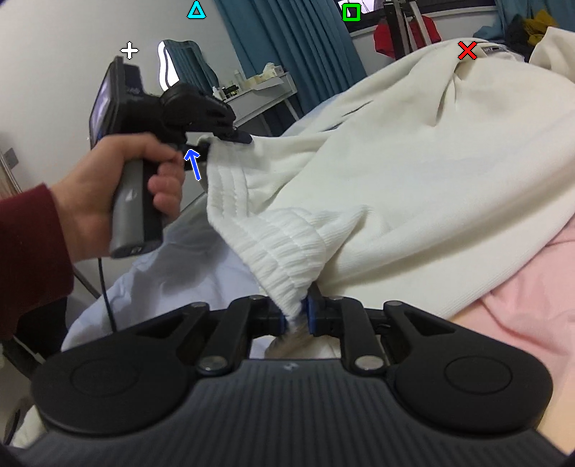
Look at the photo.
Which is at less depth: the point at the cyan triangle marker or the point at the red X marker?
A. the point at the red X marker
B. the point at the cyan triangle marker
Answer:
A.
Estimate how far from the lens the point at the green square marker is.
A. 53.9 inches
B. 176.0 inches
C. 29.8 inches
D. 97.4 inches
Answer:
A.
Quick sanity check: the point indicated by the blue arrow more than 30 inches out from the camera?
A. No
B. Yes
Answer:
A.
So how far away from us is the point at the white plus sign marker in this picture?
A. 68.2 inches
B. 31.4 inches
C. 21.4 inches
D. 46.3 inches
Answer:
D.
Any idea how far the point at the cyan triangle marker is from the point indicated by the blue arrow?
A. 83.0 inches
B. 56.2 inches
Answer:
A.
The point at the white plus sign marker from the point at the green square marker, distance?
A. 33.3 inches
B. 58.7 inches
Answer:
B.
